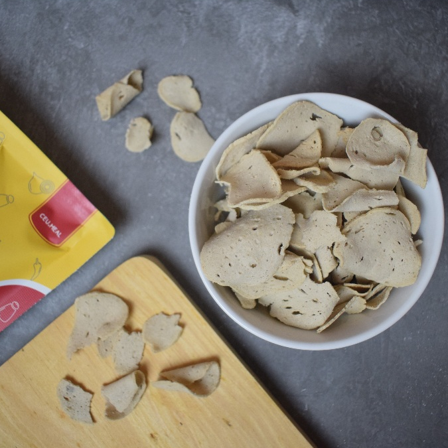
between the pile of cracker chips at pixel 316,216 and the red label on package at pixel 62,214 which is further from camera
Measured from the camera, the farther of the pile of cracker chips at pixel 316,216 and the red label on package at pixel 62,214 is the red label on package.
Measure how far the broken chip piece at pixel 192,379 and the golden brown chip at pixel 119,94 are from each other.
The distance separating the broken chip piece at pixel 192,379 and the golden brown chip at pixel 119,94 is roughly 192 mm.
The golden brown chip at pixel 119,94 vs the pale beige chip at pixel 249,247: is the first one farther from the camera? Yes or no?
yes
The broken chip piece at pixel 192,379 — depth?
The estimated depth of the broken chip piece at pixel 192,379 from the camera is 427 mm.
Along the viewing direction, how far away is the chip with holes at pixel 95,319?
Seen from the camera, the chip with holes at pixel 95,319 lies at a depth of 430 mm.
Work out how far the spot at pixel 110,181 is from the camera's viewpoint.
Seen from the camera, the spot at pixel 110,181 lies at a depth of 437 mm.
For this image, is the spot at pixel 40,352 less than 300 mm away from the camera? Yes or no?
no
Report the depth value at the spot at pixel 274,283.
The range from the camera to the spot at pixel 274,283 is 369 mm.
